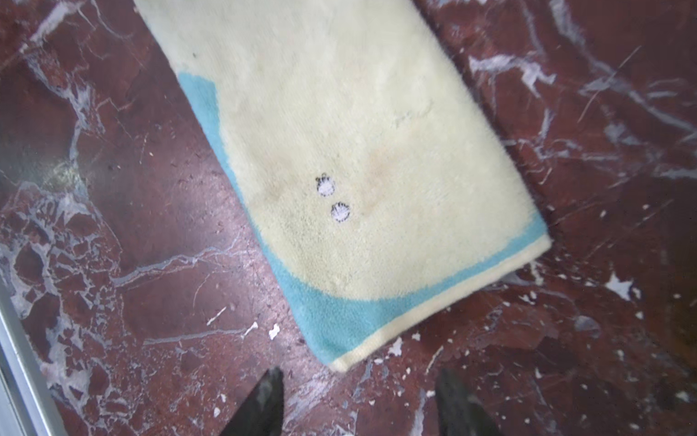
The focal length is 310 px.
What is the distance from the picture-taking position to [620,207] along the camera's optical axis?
14.6 cm

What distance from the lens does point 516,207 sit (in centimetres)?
13.3

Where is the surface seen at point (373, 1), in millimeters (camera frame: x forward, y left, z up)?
(150, -12, 101)

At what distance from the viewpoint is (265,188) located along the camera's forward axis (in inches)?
6.29

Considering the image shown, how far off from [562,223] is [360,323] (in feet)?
0.36

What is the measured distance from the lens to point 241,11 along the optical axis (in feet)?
0.54

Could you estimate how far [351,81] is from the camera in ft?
0.51

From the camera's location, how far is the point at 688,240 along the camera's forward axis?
14.1 centimetres

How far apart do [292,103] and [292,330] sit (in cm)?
11.5

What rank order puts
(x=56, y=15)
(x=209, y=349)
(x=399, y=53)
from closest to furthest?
1. (x=399, y=53)
2. (x=209, y=349)
3. (x=56, y=15)

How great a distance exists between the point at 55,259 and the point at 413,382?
0.23 meters

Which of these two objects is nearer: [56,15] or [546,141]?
[546,141]

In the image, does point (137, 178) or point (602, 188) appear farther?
point (137, 178)

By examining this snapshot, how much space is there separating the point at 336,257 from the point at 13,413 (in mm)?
235

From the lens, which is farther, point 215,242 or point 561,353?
point 215,242

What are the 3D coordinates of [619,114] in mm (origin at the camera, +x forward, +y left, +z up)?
(146, -132, 48)

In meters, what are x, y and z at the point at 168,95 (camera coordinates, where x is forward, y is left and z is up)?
(0.191, 0.111, 0.071)

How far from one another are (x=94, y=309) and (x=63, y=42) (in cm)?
16.4

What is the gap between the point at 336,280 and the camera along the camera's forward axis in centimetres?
15.4

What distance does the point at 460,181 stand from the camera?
140 mm

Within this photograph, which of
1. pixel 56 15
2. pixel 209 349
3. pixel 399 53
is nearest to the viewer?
pixel 399 53

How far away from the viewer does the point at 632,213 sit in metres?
0.14

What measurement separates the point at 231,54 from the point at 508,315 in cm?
19.3
